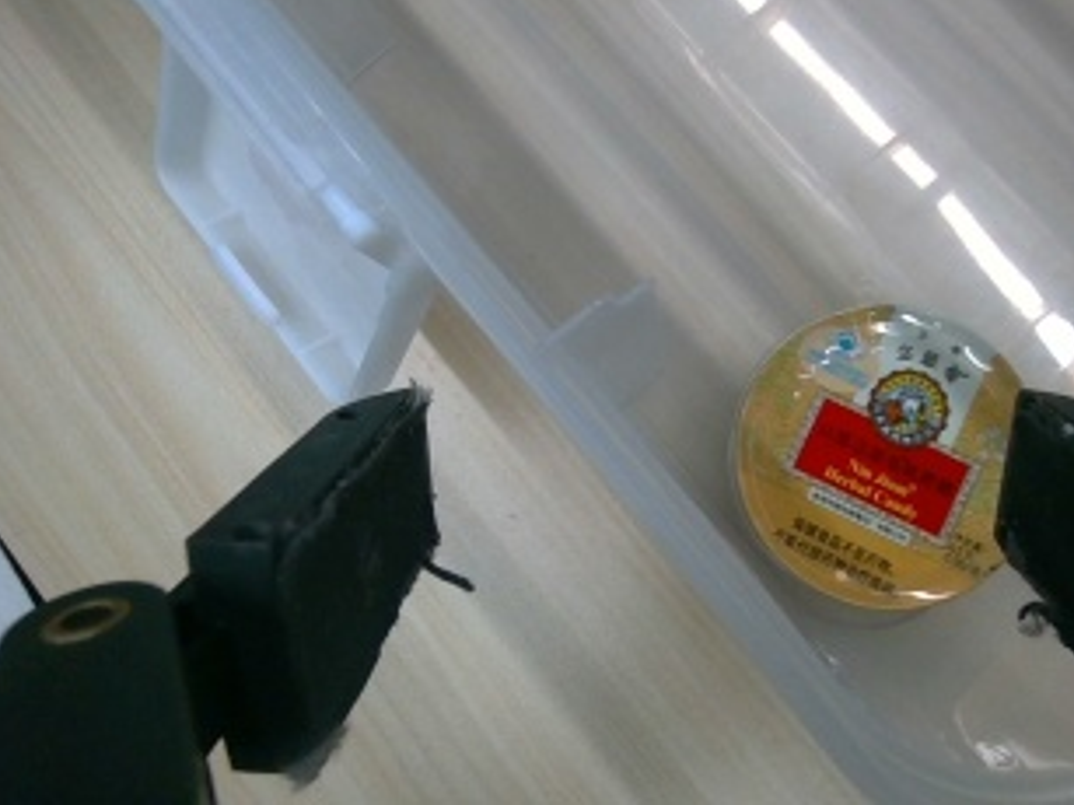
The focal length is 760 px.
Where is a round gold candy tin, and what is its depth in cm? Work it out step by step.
Position in the image: (876, 421)
Opposite edges: (858, 607), (888, 304)
Span in pixels = √((888 − 858)² + (607 − 304)²) = 304 px
Actual span ≈ 6.8 cm
Distance from the camera = focal length × actual span / span in pixels = 760 × 6.8 / 304 = 17.0 cm
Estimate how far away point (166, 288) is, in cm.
21.2
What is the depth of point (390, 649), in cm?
19.8
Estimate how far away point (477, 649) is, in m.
0.197
